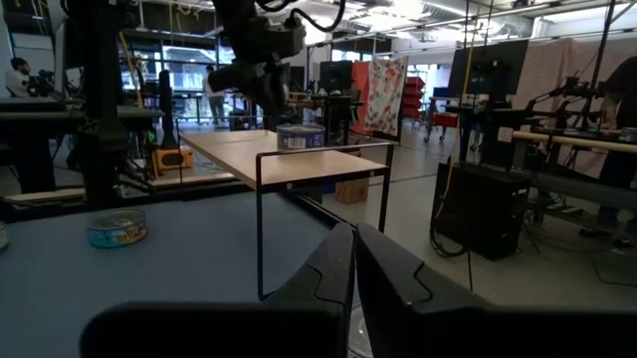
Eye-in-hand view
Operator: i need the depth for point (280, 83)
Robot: 519 millimetres.
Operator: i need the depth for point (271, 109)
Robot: 522 millimetres.
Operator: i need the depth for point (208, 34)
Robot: 4095 millimetres.
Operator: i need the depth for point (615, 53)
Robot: 2812 millimetres.
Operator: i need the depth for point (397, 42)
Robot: 4724 millimetres.
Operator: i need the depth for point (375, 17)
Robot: 4570 millimetres.
